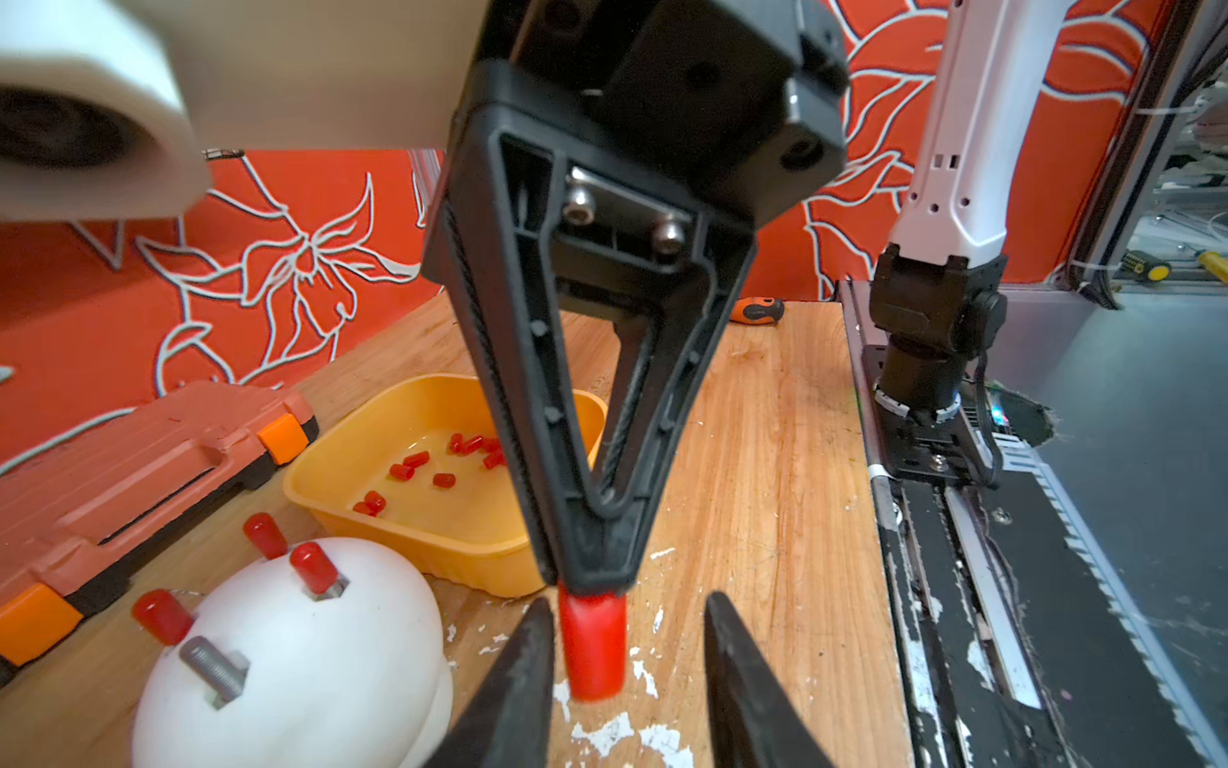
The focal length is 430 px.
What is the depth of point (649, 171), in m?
0.097
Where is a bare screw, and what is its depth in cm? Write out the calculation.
Pixel: (202, 657)
Edges: (189, 638), (240, 694)
Size in pixels = sqrt((240 - 189)^2 + (694 - 638)^2) = 76 px
True size ≈ 2.7 cm
Depth = focal length * true size / size in pixels = 430 * 2.7 / 76 = 15.3 cm
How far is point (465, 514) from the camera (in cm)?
36.6
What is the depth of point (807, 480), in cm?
36.1
